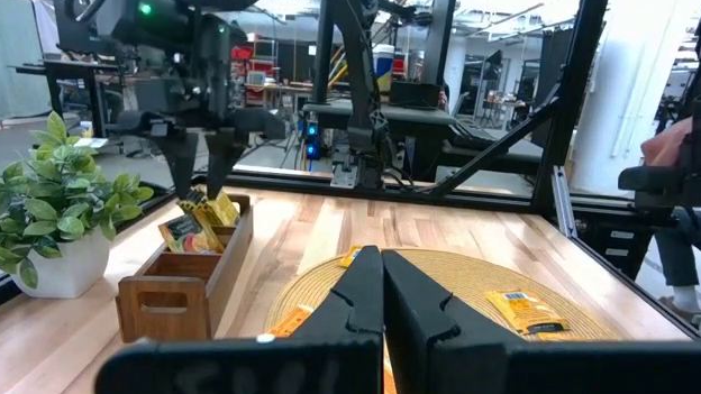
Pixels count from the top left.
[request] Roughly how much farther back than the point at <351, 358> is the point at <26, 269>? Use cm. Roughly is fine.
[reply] Something like 33 centimetres.
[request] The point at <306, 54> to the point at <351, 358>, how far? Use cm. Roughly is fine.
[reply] Roughly 430 centimetres.
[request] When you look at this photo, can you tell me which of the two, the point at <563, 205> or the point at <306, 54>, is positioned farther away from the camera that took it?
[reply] The point at <306, 54> lies farther out.
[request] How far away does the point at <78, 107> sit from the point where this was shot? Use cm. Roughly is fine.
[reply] I'd estimate 344 centimetres.
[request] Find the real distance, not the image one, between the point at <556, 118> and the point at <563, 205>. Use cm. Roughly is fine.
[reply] Estimated: 17 centimetres.
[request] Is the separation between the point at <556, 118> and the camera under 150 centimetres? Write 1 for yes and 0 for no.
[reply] 1
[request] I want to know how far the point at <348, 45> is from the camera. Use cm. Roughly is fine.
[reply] The point at <348, 45> sits about 61 centimetres away.
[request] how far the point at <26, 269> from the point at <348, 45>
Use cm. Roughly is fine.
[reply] Roughly 53 centimetres.
